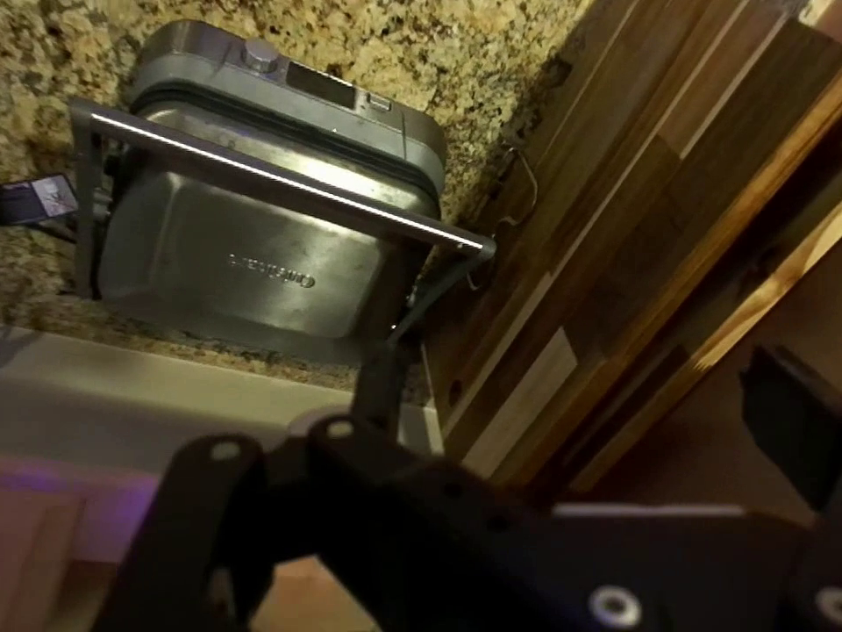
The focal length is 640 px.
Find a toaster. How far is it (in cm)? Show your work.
Location: (260, 183)
Edges: (74, 144), (487, 258)
Size in the image = √((487 - 74)² + (258 - 144)²) = 428 px
True size ≈ 32.7 cm
Distance from the camera = focal length · true size / size in the image = 640 · 32.7 / 428 = 48.9 cm
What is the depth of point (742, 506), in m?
0.509
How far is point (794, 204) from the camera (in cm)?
46.2
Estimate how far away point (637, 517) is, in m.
0.096
